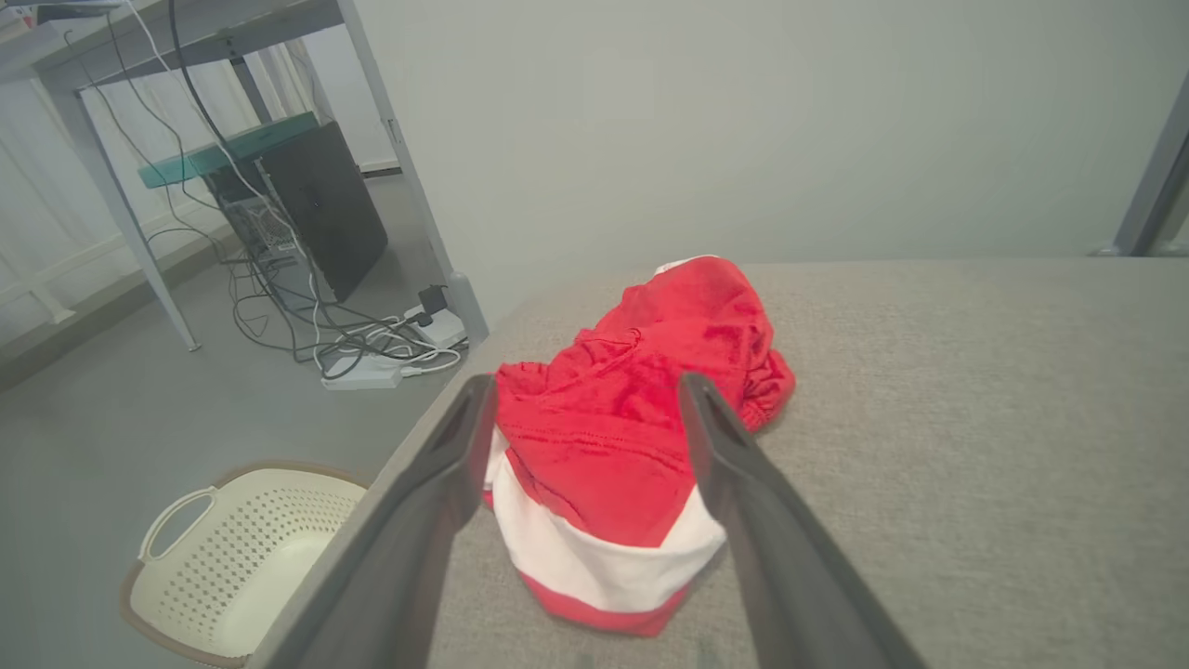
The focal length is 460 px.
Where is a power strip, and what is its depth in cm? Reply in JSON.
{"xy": [372, 363], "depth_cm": 110.0}
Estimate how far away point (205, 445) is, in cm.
102.4
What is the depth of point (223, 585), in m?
0.644
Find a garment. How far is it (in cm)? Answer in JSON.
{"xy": [632, 438], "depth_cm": 22.3}
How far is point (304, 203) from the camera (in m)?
1.356
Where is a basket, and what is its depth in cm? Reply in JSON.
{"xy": [231, 557], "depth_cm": 65.8}
